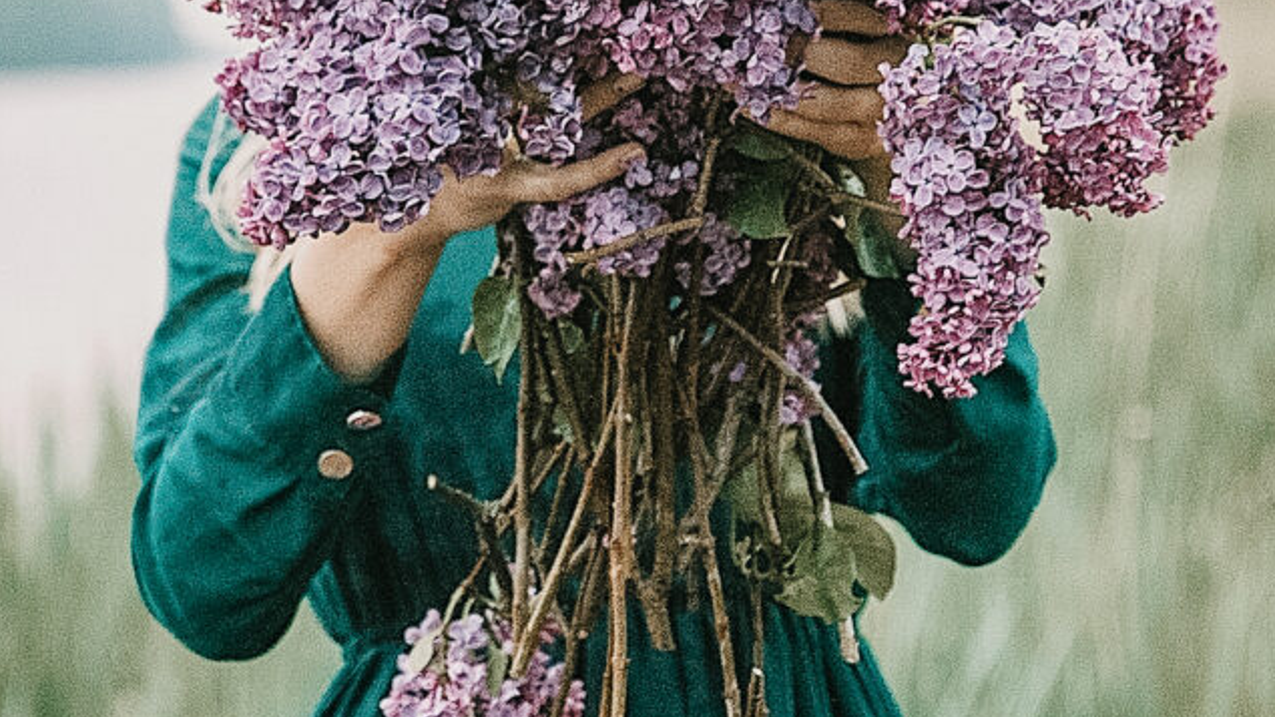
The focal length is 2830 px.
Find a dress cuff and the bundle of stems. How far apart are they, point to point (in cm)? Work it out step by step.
Dress cuff: at (304, 396), depth ≈ 142.4 cm
Bundle of stems: at (661, 468), depth ≈ 134.8 cm
Difference in the image plane ≈ 18.0 cm
Depth difference = 142.4 - 134.8 = 7.6 cm
Total distance = sqrt(difference in the image plane^2 + depth difference^2) = sqrt(18.0^2 + 7.6^2) = 19.5 cm
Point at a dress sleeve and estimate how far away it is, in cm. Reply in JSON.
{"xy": [241, 438], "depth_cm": 144.6}
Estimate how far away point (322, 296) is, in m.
1.425
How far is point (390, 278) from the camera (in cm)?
141.1
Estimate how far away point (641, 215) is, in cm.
129.2
